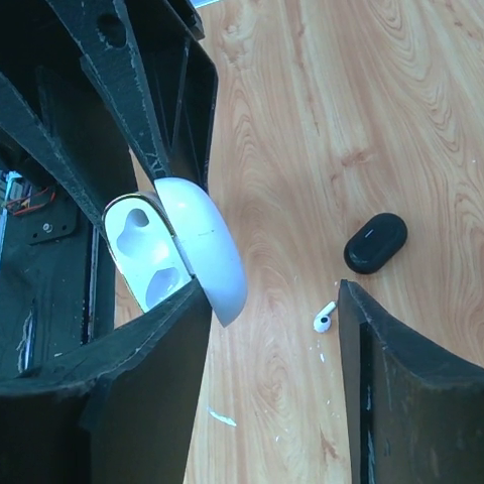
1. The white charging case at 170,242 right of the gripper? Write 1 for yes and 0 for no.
0
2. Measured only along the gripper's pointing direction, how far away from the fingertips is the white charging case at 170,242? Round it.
0.01m
